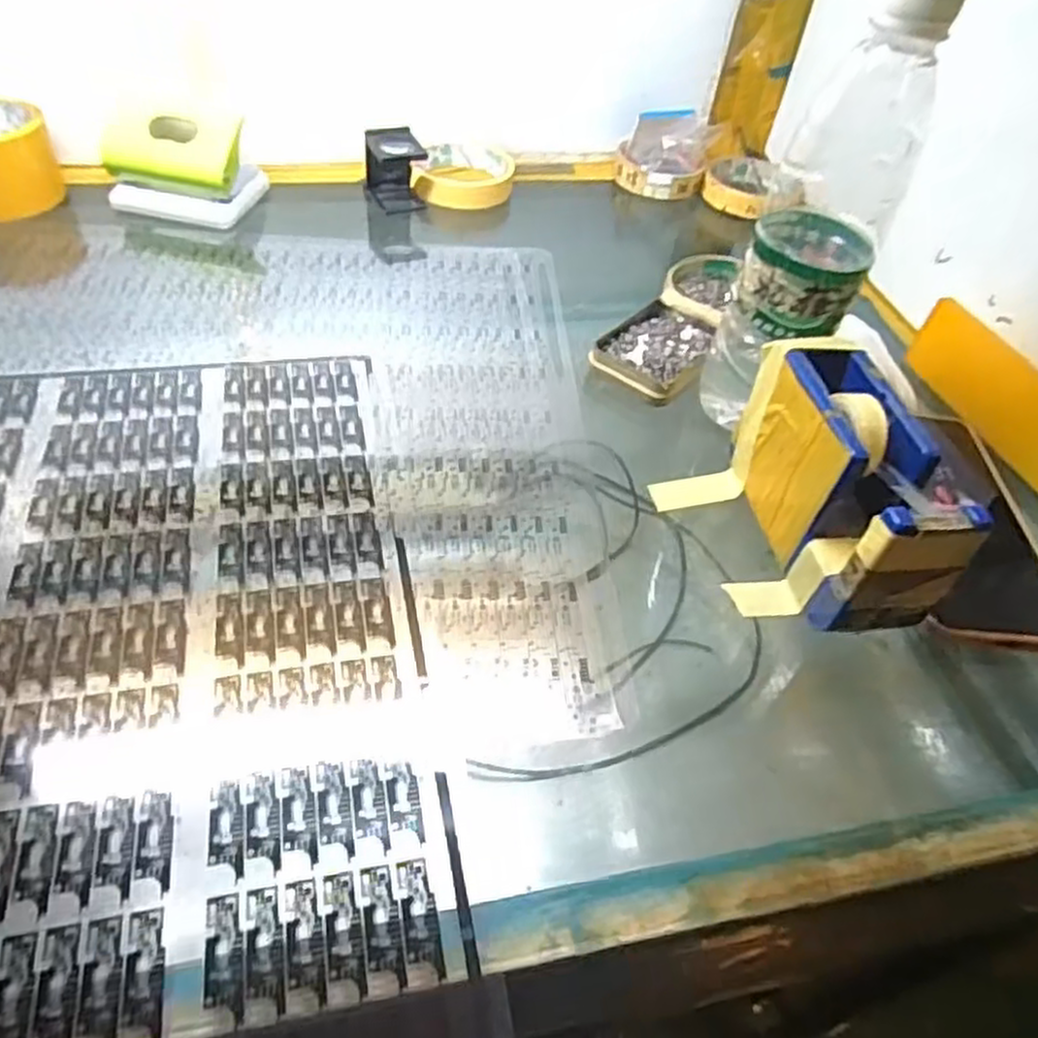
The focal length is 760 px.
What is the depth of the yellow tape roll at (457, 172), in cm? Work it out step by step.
Edges: (411, 176), (514, 176)
Actual size ≈ 8.9 cm
Size in the image = 514 - 411 = 103 px
Depth = focal length × actual size / size in the image = 760 × 8.9 / 103 = 65.7 cm
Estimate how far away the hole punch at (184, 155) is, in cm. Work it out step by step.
Edges: (109, 174), (266, 174)
Actual size ≈ 12.0 cm
Size in the image = 266 - 109 = 157 px
Depth = focal length × actual size / size in the image = 760 × 12.0 / 157 = 58.1 cm
